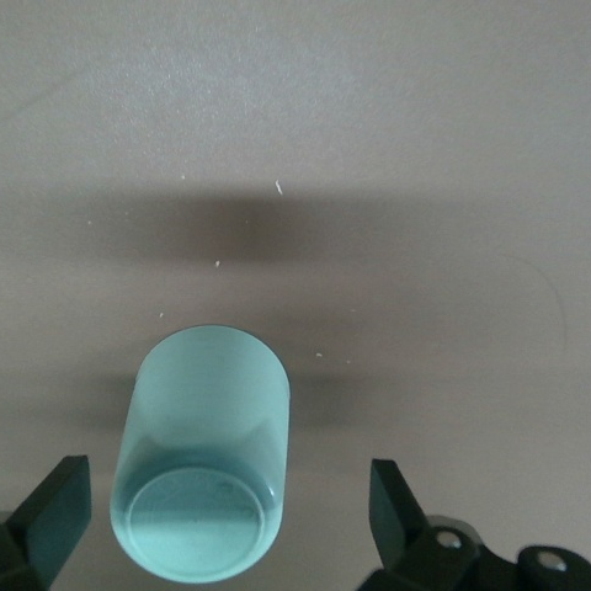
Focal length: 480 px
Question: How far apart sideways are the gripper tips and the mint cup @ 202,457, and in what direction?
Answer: 0.9 cm left

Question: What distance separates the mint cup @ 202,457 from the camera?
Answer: 14.6 cm

